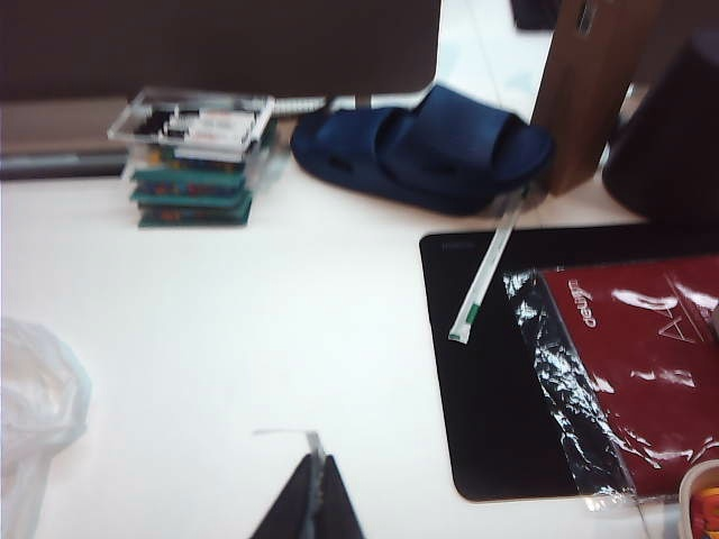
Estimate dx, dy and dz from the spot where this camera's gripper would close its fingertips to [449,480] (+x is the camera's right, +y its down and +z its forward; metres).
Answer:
(0.075, 0.130, 0.308)

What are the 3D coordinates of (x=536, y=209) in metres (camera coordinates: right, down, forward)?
(0.200, -0.069, 0.601)

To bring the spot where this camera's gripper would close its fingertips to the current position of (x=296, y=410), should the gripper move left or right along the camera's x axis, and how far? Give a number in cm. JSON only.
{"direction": "left", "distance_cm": 5.2}

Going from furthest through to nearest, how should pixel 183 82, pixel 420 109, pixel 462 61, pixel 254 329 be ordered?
pixel 462 61
pixel 183 82
pixel 420 109
pixel 254 329

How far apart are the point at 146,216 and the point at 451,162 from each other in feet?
1.20

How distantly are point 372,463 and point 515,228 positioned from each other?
0.31 metres

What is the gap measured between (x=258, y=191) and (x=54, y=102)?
0.32 metres

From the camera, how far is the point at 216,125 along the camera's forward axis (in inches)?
24.08

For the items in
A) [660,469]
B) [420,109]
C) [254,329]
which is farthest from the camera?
[420,109]

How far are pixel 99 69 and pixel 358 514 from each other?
64.5cm

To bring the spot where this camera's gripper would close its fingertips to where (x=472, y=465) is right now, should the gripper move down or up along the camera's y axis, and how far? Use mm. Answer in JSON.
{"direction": "down", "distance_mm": 120}

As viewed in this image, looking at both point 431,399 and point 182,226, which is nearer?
point 431,399

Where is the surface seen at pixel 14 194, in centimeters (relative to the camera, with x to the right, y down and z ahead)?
(-44.9, -9.4, 65.5)

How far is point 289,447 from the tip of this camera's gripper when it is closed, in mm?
353

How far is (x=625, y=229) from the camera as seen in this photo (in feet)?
1.86

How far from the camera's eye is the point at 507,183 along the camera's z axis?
0.54 m

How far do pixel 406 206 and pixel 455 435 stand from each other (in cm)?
28.5

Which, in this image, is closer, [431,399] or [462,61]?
[431,399]

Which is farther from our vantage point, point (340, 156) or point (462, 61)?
point (462, 61)

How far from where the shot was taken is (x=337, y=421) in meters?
0.44

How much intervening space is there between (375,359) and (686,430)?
26.2 cm

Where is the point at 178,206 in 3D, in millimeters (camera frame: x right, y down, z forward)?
(-220, -73, 600)

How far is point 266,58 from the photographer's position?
2.229 feet

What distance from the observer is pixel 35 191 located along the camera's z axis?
0.66m

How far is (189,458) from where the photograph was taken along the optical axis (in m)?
0.42

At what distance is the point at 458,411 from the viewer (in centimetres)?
43.8

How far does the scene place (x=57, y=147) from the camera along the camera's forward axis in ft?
2.37
